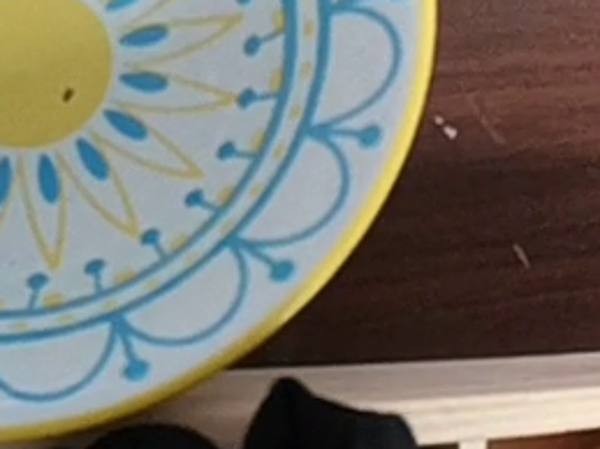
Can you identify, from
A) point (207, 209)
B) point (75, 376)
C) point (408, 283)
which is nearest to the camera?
point (75, 376)

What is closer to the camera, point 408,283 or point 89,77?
point 89,77

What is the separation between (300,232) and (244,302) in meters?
0.012

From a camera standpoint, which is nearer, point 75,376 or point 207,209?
point 75,376

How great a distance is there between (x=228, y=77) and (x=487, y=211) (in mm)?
62

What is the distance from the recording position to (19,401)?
3.59 inches

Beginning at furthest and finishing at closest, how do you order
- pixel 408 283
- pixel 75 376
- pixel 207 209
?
pixel 408 283 → pixel 207 209 → pixel 75 376

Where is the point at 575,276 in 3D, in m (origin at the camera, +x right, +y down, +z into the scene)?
(0.061, 0.011, 0.164)

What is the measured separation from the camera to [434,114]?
0.525ft

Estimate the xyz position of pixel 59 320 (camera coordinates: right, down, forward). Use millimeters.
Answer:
(-35, 14, 110)

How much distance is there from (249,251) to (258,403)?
0.81 inches

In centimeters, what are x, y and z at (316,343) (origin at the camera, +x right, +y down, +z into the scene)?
(0.3, 2.3, 15.2)

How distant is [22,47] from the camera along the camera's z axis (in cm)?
13.5

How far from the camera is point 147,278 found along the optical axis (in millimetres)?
115

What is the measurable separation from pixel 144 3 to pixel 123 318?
63mm

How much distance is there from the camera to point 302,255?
99mm

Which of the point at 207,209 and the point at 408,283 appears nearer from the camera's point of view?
the point at 207,209

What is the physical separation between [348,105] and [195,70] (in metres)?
0.041

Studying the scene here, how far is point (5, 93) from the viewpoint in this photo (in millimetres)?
134

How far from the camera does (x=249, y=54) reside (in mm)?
131

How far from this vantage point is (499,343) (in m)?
0.160

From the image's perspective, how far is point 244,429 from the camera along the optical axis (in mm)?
100

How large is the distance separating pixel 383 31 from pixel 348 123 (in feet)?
0.046
